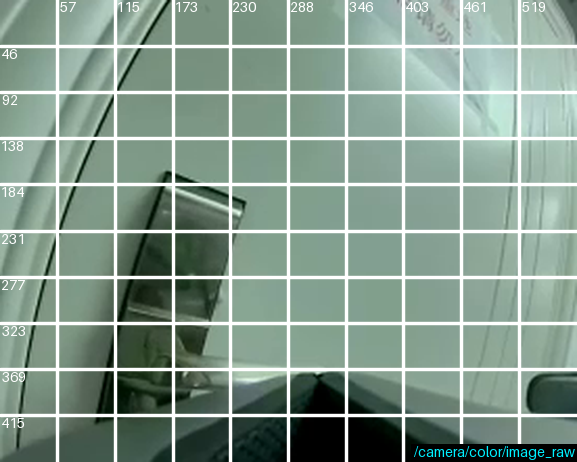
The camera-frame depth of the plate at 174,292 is 23.0 cm.
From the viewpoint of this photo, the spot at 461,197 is 39.7 cm away.
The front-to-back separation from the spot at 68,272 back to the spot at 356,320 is 12.8 cm.
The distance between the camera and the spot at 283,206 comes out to 28.0 cm.
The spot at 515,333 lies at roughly 48.6 cm from the camera.
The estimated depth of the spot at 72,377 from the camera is 19.7 cm.
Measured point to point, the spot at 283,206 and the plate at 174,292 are 11.7 cm apart.
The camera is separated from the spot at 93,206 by 20.2 cm.
